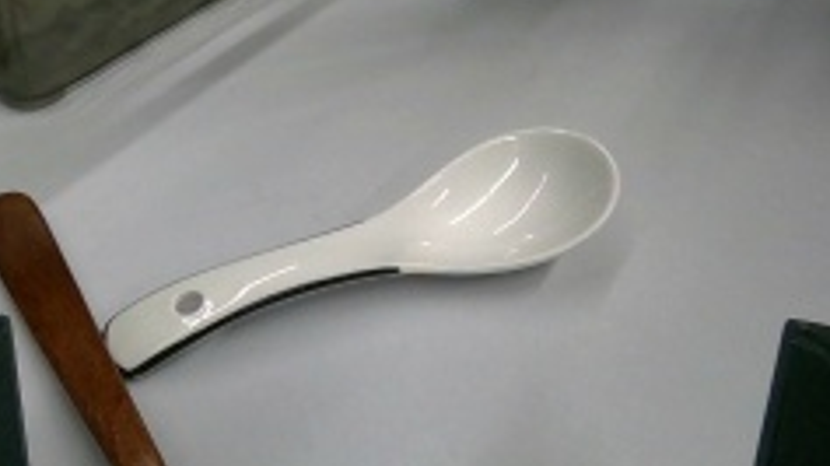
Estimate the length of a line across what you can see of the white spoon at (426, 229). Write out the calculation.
Actual size ≈ 13.3 cm
Opposite edges: (105, 337), (613, 168)
Size in pixels = √((613 − 105)² + (337 − 168)²) = 535 px
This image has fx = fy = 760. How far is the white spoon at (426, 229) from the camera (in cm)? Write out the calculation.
Distance = focal length × actual size ÷ size in pixels = 760 × 13.3 ÷ 535 = 18.9 cm
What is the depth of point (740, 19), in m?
0.314
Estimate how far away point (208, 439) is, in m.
0.157
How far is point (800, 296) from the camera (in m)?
0.205
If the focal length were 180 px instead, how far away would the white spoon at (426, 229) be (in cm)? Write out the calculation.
Distance = focal length × actual size ÷ size in pixels = 180 × 13.3 ÷ 535 = 4.5 cm
